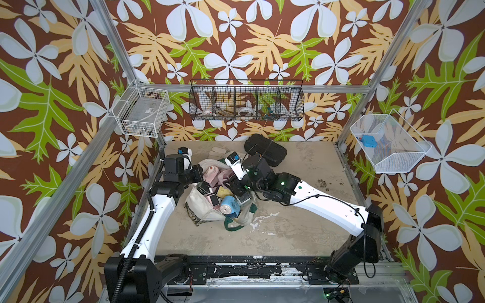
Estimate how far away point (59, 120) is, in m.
0.551
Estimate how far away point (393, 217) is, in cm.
82.4
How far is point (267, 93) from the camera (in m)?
0.959
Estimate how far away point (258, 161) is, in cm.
53.3
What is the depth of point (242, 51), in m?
0.829
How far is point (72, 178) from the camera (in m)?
0.562
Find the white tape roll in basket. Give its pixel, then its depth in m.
(250, 110), 0.996 m
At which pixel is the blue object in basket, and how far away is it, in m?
(369, 141), 0.876 m
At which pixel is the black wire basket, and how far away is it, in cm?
(214, 99), 98.5 cm
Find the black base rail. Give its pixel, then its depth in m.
(197, 270), 0.763 m
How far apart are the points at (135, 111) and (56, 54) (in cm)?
34.1
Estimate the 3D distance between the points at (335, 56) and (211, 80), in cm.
59.3
